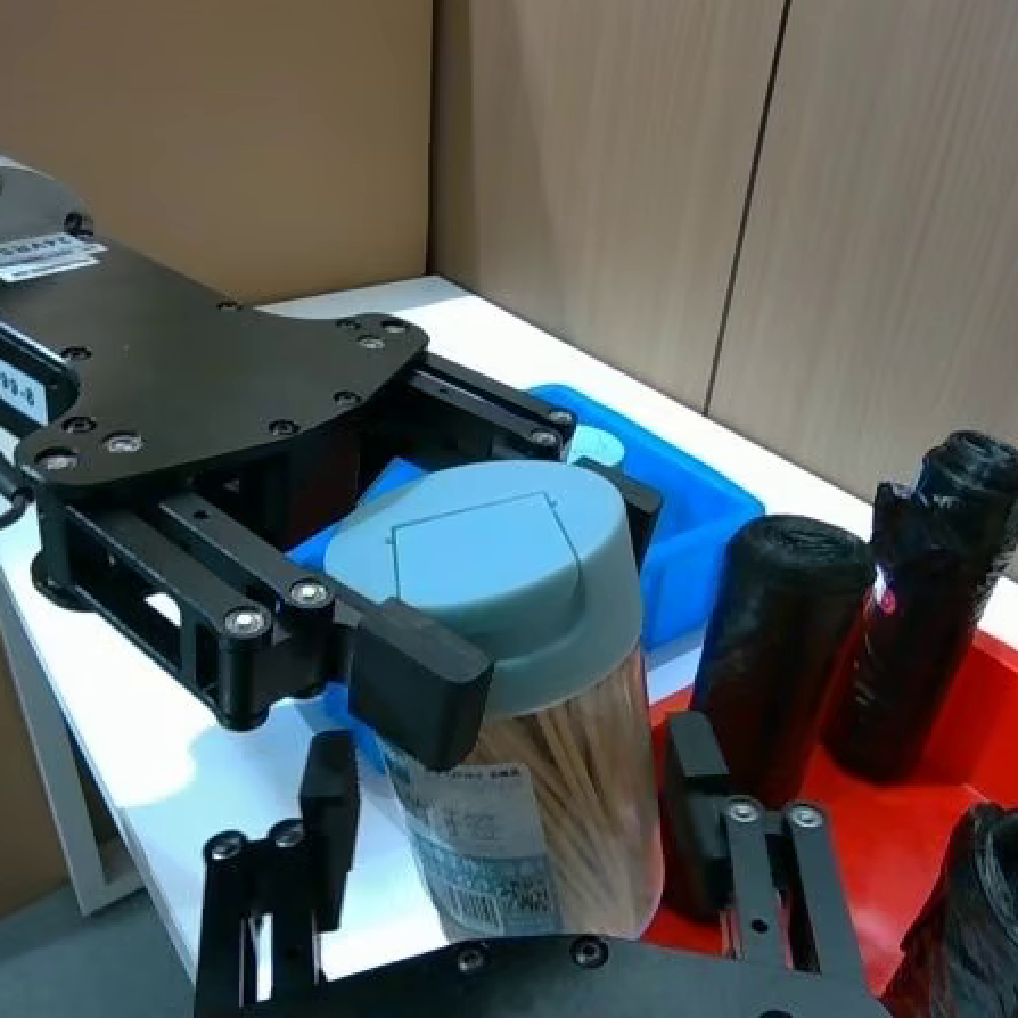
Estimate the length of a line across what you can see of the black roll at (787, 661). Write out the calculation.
Physical size ~ 4.1 cm
Edge pixels: (707, 633), (833, 677)
Size in pixels = sqrt((833 - 707)**2 + (677 - 633)**2) = 133 px
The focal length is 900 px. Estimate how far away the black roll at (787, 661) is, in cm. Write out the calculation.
Depth = focal length * physical size / size in pixels = 900 * 4.1 / 133 = 27.7 cm
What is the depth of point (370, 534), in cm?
15.6
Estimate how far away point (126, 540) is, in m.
0.128
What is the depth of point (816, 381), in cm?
62.2
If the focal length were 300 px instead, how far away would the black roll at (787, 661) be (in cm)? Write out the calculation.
Depth = focal length * physical size / size in pixels = 300 * 4.1 / 133 = 9.2 cm
